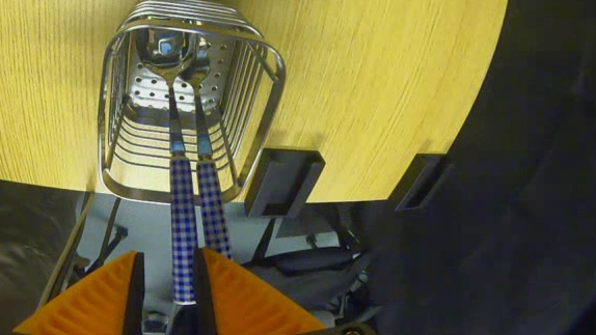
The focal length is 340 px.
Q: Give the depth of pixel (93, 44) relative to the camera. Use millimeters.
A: 188 mm
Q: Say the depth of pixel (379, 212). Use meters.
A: 0.983 m
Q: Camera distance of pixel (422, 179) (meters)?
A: 0.378 m
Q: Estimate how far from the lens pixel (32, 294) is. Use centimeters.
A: 30.4 cm
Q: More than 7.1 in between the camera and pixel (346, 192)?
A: Yep
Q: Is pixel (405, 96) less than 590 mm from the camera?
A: Yep
